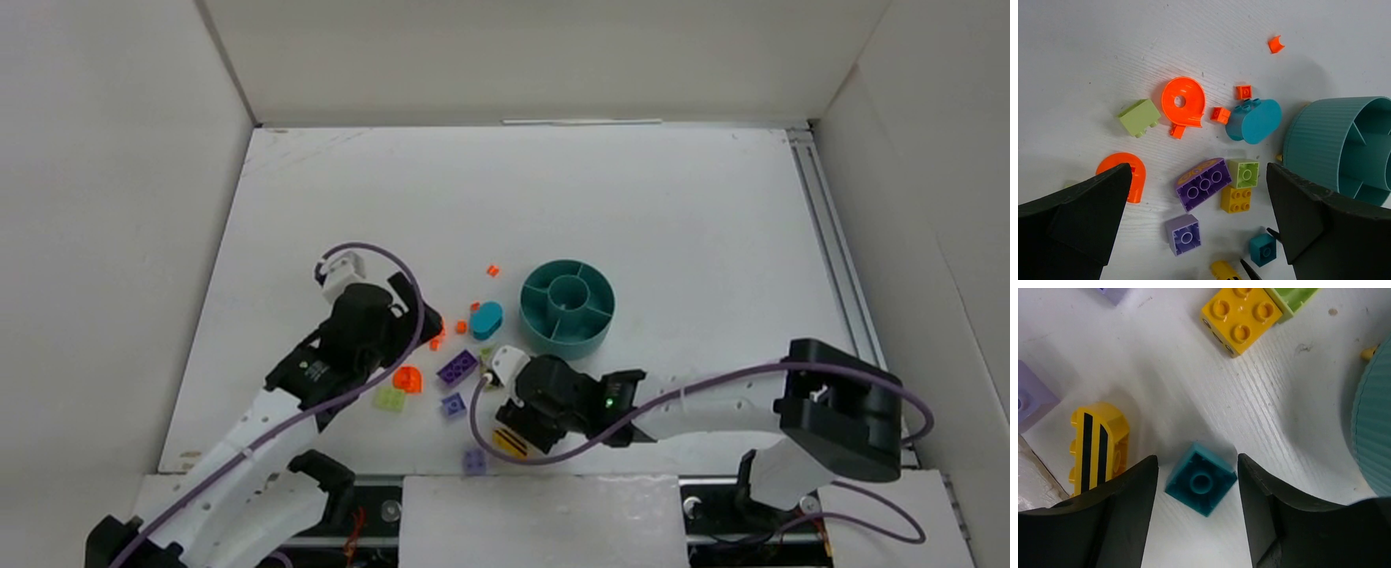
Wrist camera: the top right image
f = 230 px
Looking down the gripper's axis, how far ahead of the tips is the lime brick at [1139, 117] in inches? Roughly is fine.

2 inches

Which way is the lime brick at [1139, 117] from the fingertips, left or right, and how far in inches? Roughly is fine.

left: 2 inches

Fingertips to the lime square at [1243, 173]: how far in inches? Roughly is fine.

5 inches

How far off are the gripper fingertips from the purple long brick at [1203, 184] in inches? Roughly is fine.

4 inches

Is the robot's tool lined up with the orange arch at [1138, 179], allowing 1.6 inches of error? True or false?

false

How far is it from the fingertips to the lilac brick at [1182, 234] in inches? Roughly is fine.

5 inches

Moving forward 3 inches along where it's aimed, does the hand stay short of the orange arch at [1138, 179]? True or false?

false

